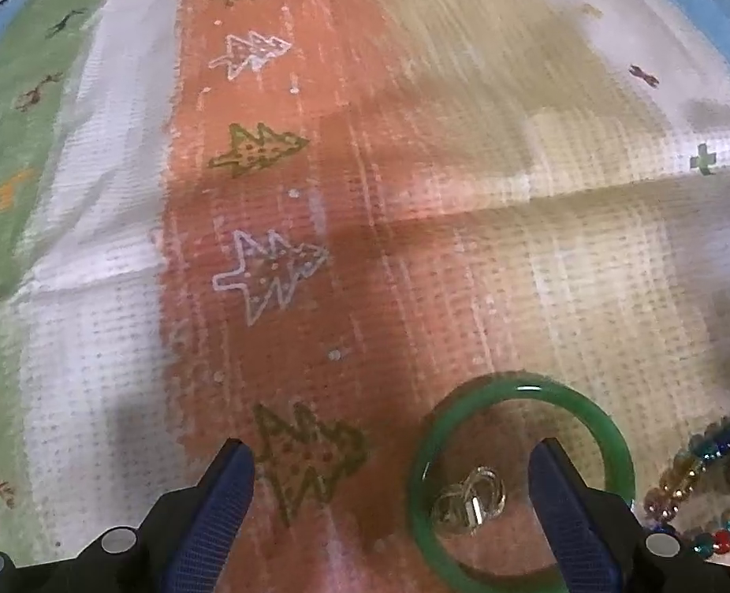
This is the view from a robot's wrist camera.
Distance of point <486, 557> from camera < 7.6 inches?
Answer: Yep
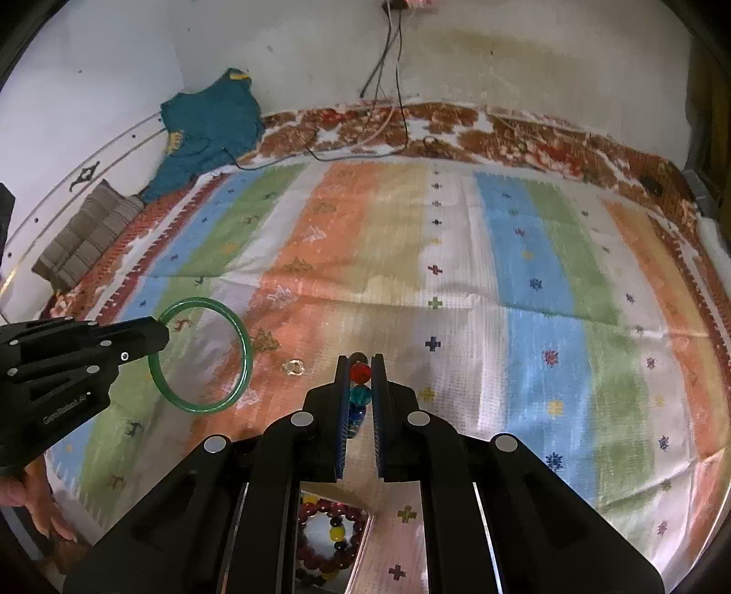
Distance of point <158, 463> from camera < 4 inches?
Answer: Nope
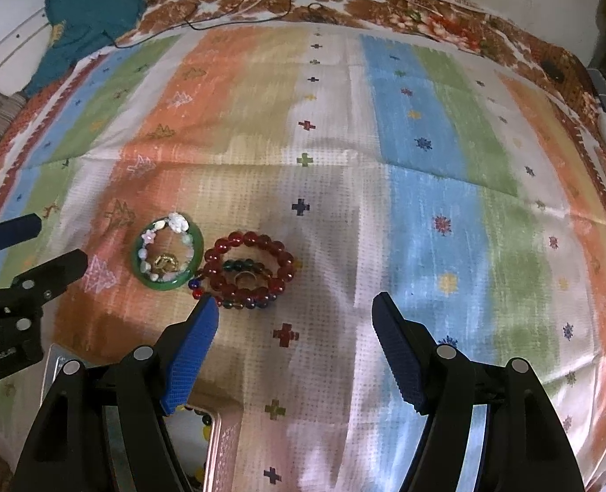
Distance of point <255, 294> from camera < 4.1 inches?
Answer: Nope
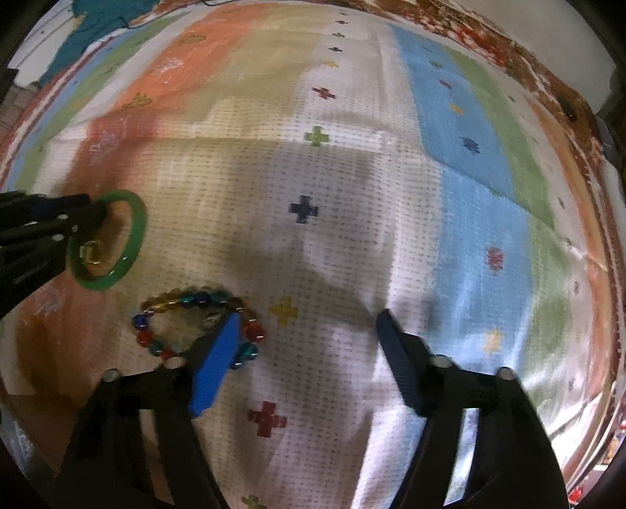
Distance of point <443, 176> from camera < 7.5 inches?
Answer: Yep
